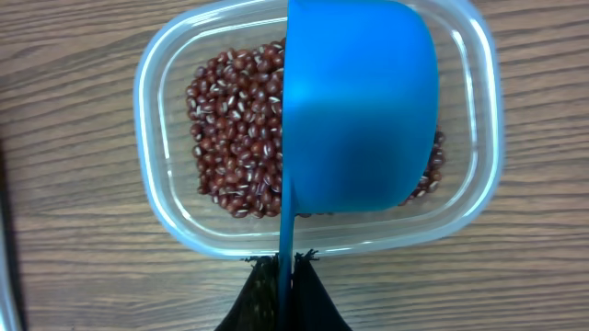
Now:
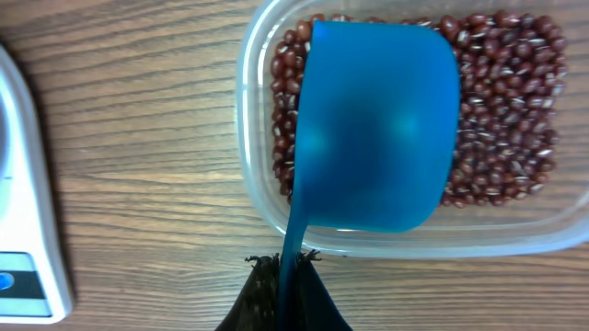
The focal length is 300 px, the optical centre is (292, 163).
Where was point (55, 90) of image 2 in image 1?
[13, 137]
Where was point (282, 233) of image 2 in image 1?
[224, 255]
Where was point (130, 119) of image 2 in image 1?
[79, 158]
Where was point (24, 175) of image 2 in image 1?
out of view
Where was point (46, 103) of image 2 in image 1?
[5, 149]
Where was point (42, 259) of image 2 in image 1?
out of view
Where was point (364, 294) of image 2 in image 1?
hidden
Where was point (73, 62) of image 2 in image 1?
[29, 112]
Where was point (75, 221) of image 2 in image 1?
[29, 259]
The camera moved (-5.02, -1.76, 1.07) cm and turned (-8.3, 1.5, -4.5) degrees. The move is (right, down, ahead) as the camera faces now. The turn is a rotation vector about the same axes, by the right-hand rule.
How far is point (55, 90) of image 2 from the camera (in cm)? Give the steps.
Match in image 1: (13, 137)
Lens distortion: small
Without the rotation = (13, 137) rotated by (8.3, -1.5, 4.5) degrees = (-6, 67)
Parallax in x = -6 − 55 = -61 px
Pixels from centre = -6 − 292 = -298 px
Depth = (focal length × move right − pixels from centre × move ahead) / parallax = (300 × (-5.02) − (-298) × 1.07) / (-61) = (-1506 − (-318.86)) / (-61) = -1187.14 / (-61) = 19.5 cm
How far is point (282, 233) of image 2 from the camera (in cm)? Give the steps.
Match in image 1: (224, 255)
Lens distortion: small
Without the rotation = (224, 255) rotated by (8.3, -1.5, 4.5) degrees = (213, 204)
Parallax in x = 213 − 282 = -69 px
Pixels from centre = 213 − 292 = -79 px
Depth = (focal length × move right − pixels from centre × move ahead) / parallax = (300 × (-5.02) − (-79) × 1.07) / (-69) = (-1506 − (-84.53)) / (-69) = -1421.47 / (-69) = 20.6 cm
